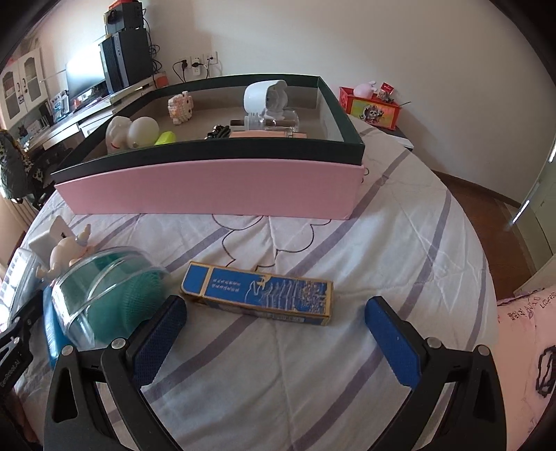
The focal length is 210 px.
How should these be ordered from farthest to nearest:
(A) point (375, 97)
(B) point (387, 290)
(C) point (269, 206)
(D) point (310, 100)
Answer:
(A) point (375, 97) > (D) point (310, 100) > (C) point (269, 206) > (B) point (387, 290)

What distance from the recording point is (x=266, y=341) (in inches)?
3.90

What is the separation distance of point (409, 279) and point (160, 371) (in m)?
0.156

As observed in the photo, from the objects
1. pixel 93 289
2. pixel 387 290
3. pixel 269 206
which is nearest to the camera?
pixel 93 289

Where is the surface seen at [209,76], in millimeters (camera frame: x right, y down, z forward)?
(-396, -992, 1001)

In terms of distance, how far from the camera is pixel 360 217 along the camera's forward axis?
0.148m

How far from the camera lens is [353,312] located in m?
0.106

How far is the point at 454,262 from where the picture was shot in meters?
0.120

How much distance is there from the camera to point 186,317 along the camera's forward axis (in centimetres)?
10.6

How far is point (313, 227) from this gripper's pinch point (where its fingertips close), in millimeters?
53

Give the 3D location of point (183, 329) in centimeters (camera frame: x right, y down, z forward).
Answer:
(-4.9, 5.0, 10.2)

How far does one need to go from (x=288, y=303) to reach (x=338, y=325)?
0.101 ft

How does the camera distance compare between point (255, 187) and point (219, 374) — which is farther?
point (255, 187)

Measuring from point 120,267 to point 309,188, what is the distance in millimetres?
115

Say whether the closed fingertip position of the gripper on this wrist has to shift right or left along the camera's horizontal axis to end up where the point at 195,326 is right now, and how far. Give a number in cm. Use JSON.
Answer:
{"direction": "left", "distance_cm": 4.4}

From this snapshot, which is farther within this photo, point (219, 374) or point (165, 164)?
point (165, 164)

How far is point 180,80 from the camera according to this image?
98.6cm

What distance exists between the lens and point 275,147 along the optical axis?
0.110 meters

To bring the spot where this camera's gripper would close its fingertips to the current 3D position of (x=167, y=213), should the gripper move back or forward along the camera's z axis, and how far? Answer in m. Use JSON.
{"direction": "forward", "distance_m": 0.027}

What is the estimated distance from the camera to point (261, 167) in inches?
4.68

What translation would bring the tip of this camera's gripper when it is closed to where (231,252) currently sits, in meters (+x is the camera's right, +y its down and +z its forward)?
(-0.028, -0.027, 0.004)

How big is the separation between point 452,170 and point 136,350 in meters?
2.133

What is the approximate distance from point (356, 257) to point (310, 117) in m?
0.218

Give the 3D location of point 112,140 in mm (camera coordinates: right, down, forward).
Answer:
(-189, -114, 177)

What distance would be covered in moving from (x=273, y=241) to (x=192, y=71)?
1401 millimetres

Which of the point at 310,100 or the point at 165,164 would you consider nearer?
the point at 165,164

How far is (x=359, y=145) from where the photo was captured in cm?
10.4
